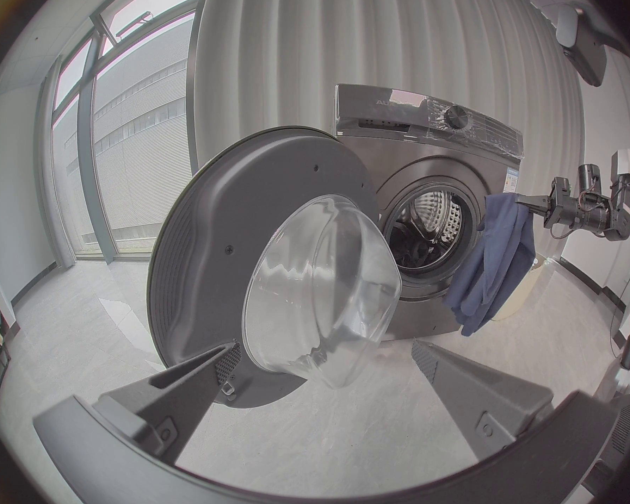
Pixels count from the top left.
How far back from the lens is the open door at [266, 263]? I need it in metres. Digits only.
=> 0.180
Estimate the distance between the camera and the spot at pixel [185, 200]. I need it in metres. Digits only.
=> 0.123
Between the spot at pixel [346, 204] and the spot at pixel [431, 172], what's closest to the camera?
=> spot at pixel [346, 204]
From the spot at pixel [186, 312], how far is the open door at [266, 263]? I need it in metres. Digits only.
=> 0.087
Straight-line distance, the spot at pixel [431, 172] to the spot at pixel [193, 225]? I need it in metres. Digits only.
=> 0.503
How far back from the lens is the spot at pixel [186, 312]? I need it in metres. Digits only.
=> 0.131
